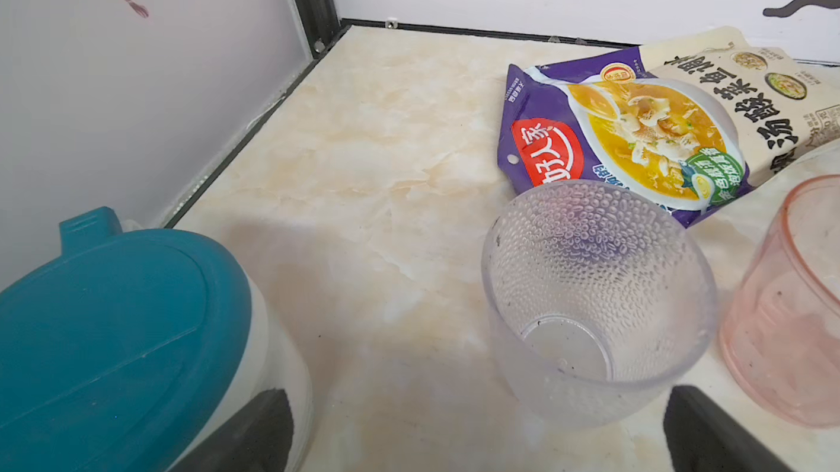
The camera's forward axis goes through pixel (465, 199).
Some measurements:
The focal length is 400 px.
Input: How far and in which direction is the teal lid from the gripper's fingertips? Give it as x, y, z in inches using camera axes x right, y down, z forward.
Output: -4.2, 0.1, 0.3
